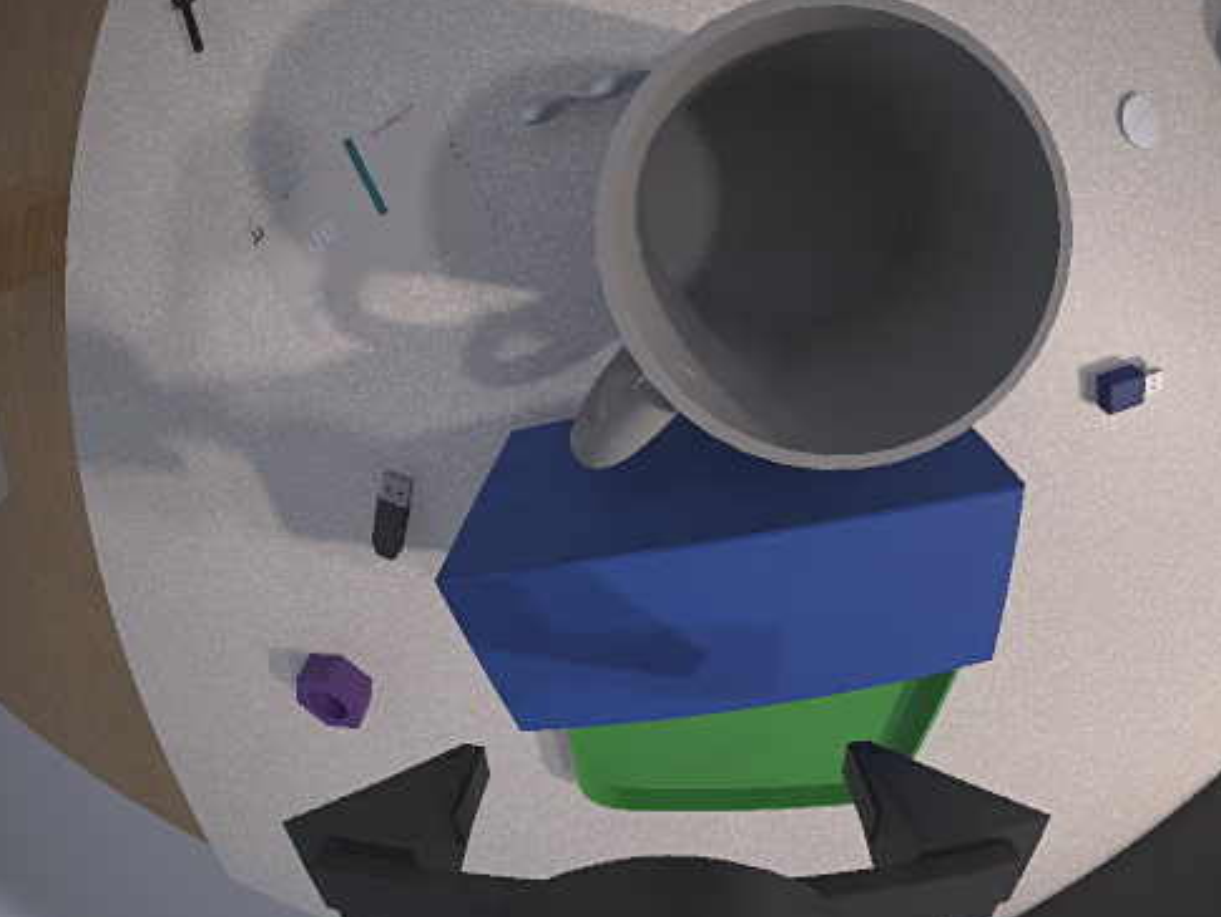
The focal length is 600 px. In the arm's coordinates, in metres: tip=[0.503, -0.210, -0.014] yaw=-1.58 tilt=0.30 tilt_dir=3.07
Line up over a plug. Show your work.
Plug: at (393, 516)
Spot straight below the gripper: (667, 677)
Offset right in the image ~ -0.109 m
Offset up in the image ~ -0.002 m
Image right, in the arm's axes = (cos(yaw), sin(yaw)) = (cos(-1.58), sin(-1.58)) = (-0.009, -1.000)
Image up, in the arm's axes = (-sin(yaw), cos(yaw)) = (1.000, -0.009)
Move = offset right * image right + offset up * image up = -0.109 * (-0.009, -1.000) + (-0.002) * (1.000, -0.009) = (-0.001, 0.109) m
Target = tip + move = (0.503, -0.210) + (-0.001, 0.109) = (0.502, -0.101) m
Length of the move = sqrt((-0.001)**2 + 0.109**2) = 0.109 m
Lined up already (within 0.02 m)? 0.109 >= 0.02, so no
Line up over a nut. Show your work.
Nut: at (337, 682)
Spot straight below the gripper: (667, 677)
Offset right in the image ~ -0.170 m
Offset up in the image ~ -0.100 m
Image right, in the arm's axes = (cos(yaw), sin(yaw)) = (cos(-1.58), sin(-1.58)) = (-0.009, -1.000)
Image up, in the arm's axes = (-sin(yaw), cos(yaw)) = (1.000, -0.009)
Move = offset right * image right + offset up * image up = -0.170 * (-0.009, -1.000) + (-0.100) * (1.000, -0.009) = (-0.098, 0.171) m
Target = tip + move = (0.503, -0.210) + (-0.098, 0.171) = (0.405, -0.039) m
Length of the move = sqrt((-0.098)**2 + 0.171**2) = 0.197 m
Lined up already (within 0.02 m)? 0.197 >= 0.02, so no
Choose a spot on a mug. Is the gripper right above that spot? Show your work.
Mug: at (825, 237)
Spot straight below the gripper: (667, 677)
Offset right in the image ~ 0.048 m
Offset up in the image ~ 0.099 m
Image right, in the arm's axes = (cos(yaw), sin(yaw)) = (cos(-1.58), sin(-1.58)) = (-0.009, -1.000)
Image up, in the arm's axes = (-sin(yaw), cos(yaw)) = (1.000, -0.009)
Move = offset right * image right + offset up * image up = 0.048 * (-0.009, -1.000) + 0.099 * (1.000, -0.009) = (0.099, -0.049) m
Target = tip + move = (0.503, -0.210) + (0.099, -0.049) = (0.602, -0.259) m
Length of the move = sqrt(0.099**2 + (-0.049)**2) = 0.110 m
Lined up (within 0.02 m)? 0.110 >= 0.02, so no
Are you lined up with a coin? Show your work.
Coin: at (1139, 121)
Spot straight below the gripper: (667, 677)
Offset right in the image ~ 0.169 m
Offset up in the image ~ 0.163 m
Image right, in the arm's axes = (cos(yaw), sin(yaw)) = (cos(-1.58), sin(-1.58)) = (-0.009, -1.000)
Image up, in the arm's axes = (-sin(yaw), cos(yaw)) = (1.000, -0.009)
Move = offset right * image right + offset up * image up = 0.169 * (-0.009, -1.000) + 0.163 * (1.000, -0.009) = (0.161, -0.170) m
Target = tip + move = (0.503, -0.210) + (0.161, -0.170) = (0.664, -0.380) m
Length of the move = sqrt(0.161**2 + (-0.170)**2) = 0.234 m
Lined up (within 0.02 m)? 0.234 >= 0.02, so no
